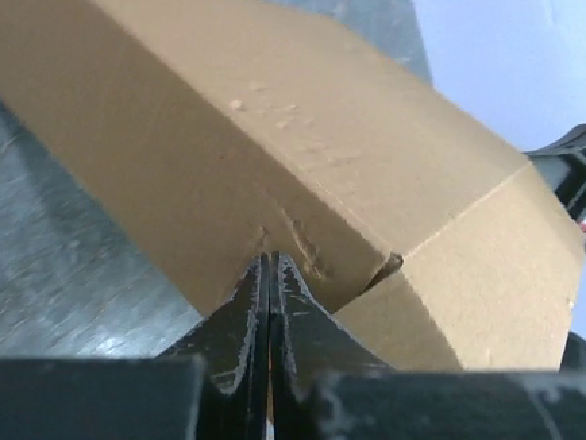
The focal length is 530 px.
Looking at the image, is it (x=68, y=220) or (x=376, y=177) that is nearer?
(x=376, y=177)

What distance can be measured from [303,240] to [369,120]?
91mm

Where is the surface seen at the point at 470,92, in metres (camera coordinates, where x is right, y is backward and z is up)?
(0.260, -0.775, 0.187)

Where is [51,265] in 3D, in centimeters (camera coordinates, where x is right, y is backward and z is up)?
(-10.5, -22.8, -2.0)

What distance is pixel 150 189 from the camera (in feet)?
0.575

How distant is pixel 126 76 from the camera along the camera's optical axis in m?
0.170

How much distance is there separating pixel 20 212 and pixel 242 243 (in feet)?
0.387

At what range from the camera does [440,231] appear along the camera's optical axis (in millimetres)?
162

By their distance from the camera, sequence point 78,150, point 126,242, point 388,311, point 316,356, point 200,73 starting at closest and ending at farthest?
point 316,356
point 388,311
point 200,73
point 78,150
point 126,242

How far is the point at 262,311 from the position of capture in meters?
0.103

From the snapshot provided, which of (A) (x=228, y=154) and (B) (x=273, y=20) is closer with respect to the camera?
(A) (x=228, y=154)

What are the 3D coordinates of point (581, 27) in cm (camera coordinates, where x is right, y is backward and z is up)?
(38.1, -69.6, 25.5)

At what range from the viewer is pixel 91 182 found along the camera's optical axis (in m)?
0.191

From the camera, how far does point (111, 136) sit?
0.591 ft

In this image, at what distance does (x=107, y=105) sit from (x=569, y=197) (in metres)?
0.328

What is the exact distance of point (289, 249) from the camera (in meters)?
0.149

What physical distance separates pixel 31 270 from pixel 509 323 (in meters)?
0.186

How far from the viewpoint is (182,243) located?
17.2 centimetres

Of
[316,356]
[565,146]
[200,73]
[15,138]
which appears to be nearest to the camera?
[316,356]

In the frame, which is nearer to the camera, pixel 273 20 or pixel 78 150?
pixel 78 150

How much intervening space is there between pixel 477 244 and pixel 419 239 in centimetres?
4.3

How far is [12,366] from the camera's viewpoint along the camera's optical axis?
0.034 m

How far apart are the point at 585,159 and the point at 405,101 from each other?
0.577 feet
